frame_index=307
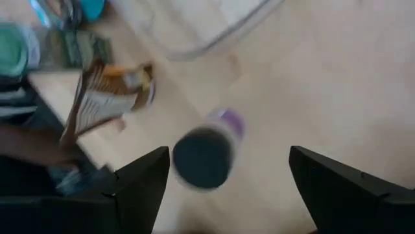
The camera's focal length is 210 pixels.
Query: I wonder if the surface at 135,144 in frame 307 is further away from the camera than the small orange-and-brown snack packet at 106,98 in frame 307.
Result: yes
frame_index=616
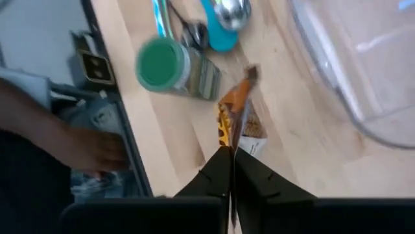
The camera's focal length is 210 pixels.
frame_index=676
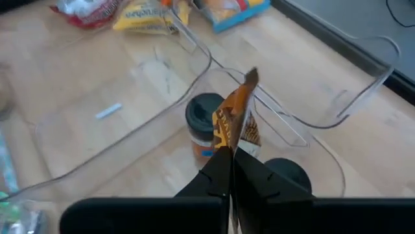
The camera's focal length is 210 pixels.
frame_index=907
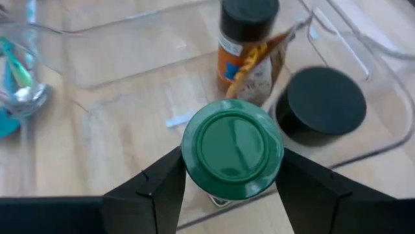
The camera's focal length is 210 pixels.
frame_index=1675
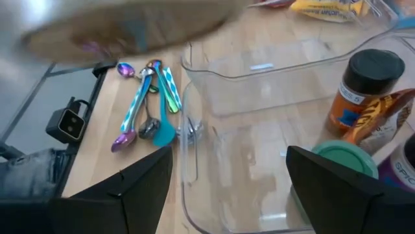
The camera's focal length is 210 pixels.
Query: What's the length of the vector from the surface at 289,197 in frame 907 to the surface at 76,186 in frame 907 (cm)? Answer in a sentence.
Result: The distance separating the surface at 289,197 in frame 907 and the surface at 76,186 in frame 907 is roughly 20.5 cm.
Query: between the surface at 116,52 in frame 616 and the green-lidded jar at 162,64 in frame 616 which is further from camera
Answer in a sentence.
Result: Between the surface at 116,52 in frame 616 and the green-lidded jar at 162,64 in frame 616, the object deeper in the scene is the surface at 116,52 in frame 616.
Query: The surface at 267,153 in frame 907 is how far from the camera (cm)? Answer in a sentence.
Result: Seen from the camera, the surface at 267,153 in frame 907 lies at a depth of 7.8 cm.
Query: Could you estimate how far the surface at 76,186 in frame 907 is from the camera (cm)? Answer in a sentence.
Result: In camera coordinates, the surface at 76,186 in frame 907 has a depth of 20.3 cm.
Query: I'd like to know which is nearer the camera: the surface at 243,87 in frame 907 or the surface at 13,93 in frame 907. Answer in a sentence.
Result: Looking at the surface at 243,87 in frame 907 and the surface at 13,93 in frame 907, the camera sits closer to the surface at 243,87 in frame 907.
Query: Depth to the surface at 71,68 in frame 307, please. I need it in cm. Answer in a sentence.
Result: Seen from the camera, the surface at 71,68 in frame 307 lies at a depth of 20.6 cm.
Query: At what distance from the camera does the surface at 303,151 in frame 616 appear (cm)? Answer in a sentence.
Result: The estimated depth of the surface at 303,151 in frame 616 from the camera is 22.2 cm.
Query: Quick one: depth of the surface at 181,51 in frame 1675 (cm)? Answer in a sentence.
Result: The range from the camera to the surface at 181,51 in frame 1675 is 46.0 cm.
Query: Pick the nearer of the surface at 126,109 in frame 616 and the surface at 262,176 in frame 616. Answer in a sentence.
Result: When the surface at 126,109 in frame 616 and the surface at 262,176 in frame 616 are compared by distance to the camera, the closer is the surface at 262,176 in frame 616.
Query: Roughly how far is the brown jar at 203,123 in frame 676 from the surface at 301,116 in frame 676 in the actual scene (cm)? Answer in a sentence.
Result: The brown jar at 203,123 in frame 676 and the surface at 301,116 in frame 676 are 18.7 cm apart.
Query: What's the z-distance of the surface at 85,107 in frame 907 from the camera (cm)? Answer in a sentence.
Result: In camera coordinates, the surface at 85,107 in frame 907 has a depth of 24.1 cm.
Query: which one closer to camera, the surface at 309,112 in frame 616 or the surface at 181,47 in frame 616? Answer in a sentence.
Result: Depth-wise, of the surface at 309,112 in frame 616 and the surface at 181,47 in frame 616, the nearer is the surface at 181,47 in frame 616.
